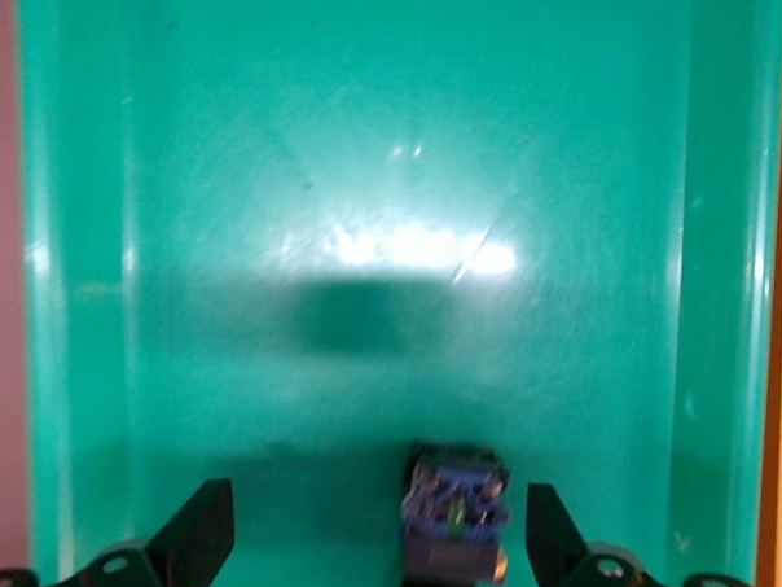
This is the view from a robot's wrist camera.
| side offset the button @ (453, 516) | right 2.3 centimetres |
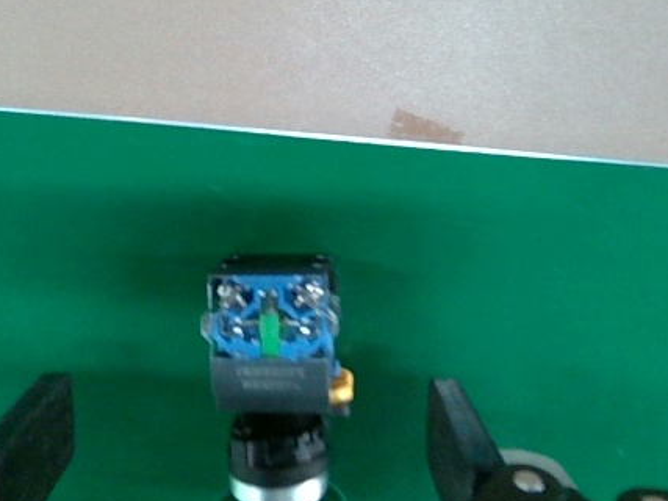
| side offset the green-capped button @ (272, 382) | right 0.5 centimetres |
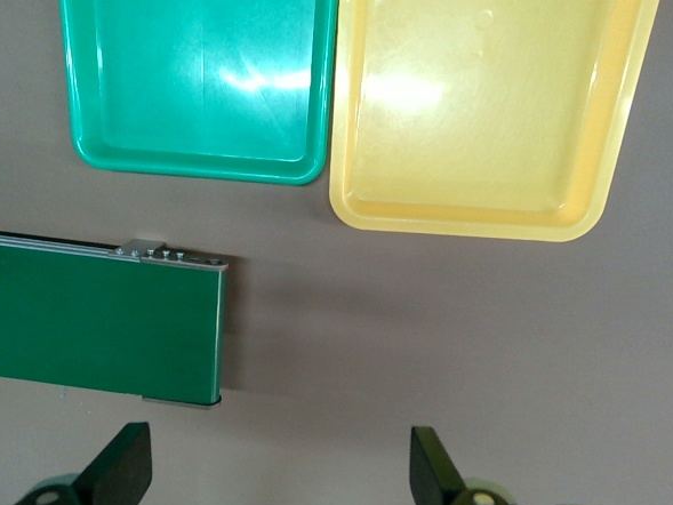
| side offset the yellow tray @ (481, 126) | right 17.8 centimetres |
